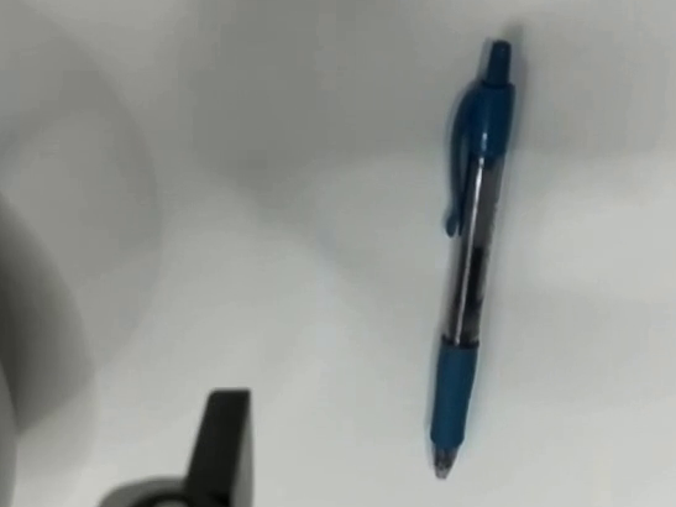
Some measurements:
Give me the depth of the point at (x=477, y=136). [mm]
approx. 244 millimeters
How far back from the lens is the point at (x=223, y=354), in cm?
approx. 28.1 centimeters
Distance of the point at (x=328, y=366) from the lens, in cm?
approx. 28.3 centimeters
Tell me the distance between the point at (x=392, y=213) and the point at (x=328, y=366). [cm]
approx. 5.6 centimeters
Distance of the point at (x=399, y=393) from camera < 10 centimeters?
no
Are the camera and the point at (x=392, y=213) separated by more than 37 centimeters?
no
